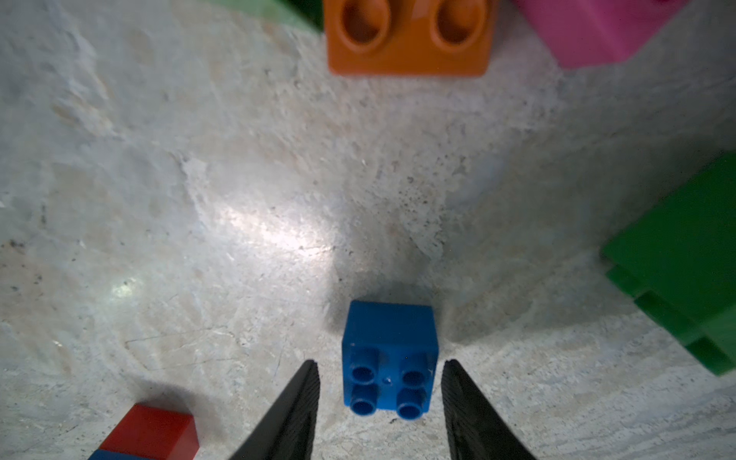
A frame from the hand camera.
the small blue studded plastic brick located at column 389, row 339 sideways correction ... Right by 4 mm.
Wrist-cam up/down from the gripper axis toward the small blue studded plastic brick located at column 389, row 339 ... Up.
